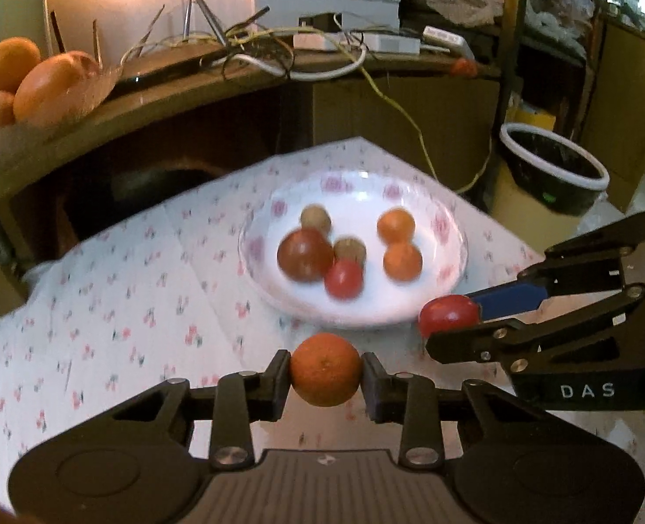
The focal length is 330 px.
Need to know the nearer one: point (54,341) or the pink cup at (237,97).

I can't find the pink cup in this picture.

Locate a tomato and estimate the distance from the camera (centimeters).

(448,314), 16 cm

